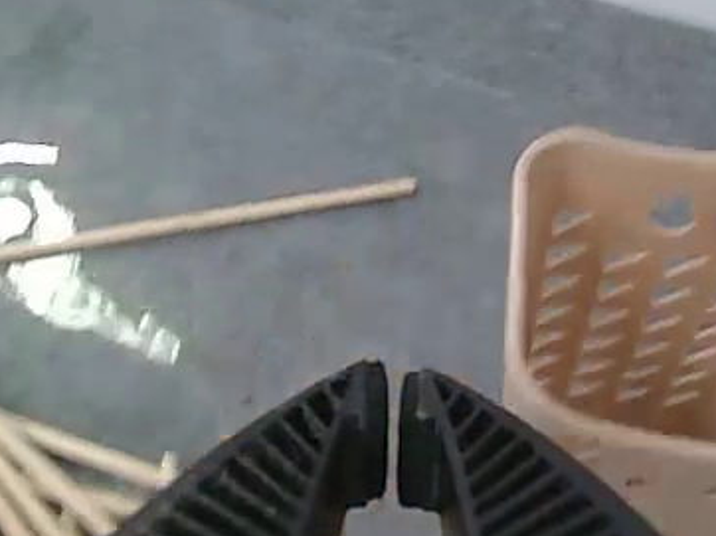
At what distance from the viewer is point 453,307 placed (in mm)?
352

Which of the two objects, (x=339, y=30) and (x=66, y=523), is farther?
(x=339, y=30)

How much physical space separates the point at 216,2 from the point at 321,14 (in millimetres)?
55

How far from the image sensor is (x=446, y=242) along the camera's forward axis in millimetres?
369

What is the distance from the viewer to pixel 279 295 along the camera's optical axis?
363mm

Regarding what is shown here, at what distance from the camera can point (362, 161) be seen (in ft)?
1.298

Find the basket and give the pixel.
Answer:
(677, 335)

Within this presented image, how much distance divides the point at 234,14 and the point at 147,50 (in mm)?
46

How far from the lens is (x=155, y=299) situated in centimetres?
36.7

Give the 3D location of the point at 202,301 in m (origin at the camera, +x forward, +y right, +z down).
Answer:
(0.364, -0.061, 0.013)

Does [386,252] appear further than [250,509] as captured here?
Yes

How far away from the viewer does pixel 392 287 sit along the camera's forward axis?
359 mm

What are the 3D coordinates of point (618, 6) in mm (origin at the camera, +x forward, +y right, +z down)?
(436, 130, -131)

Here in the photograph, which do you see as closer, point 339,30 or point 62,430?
point 62,430

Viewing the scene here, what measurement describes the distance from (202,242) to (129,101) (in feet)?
0.302

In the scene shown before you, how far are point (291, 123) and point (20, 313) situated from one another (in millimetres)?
138

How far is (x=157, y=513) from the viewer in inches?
3.85

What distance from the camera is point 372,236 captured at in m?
0.374
